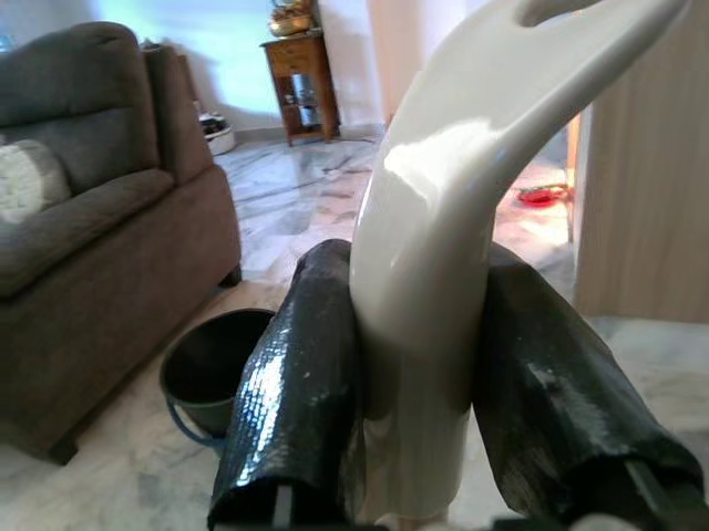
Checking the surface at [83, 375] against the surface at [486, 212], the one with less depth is the surface at [486, 212].
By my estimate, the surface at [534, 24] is 6.3 centimeters from the camera.
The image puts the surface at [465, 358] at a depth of 7.0 centimeters.
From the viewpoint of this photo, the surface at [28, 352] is 87.7 centimeters away.
